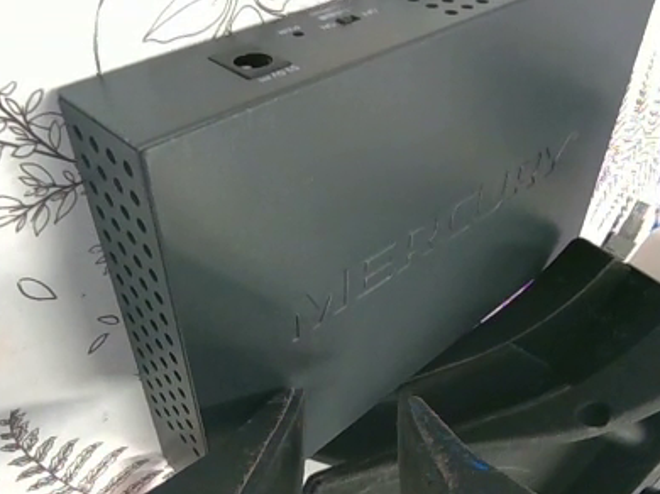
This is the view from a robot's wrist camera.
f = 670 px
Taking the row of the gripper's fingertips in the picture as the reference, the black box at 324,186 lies above it.
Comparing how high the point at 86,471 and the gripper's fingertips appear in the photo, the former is lower.
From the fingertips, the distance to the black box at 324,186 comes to 2 inches.
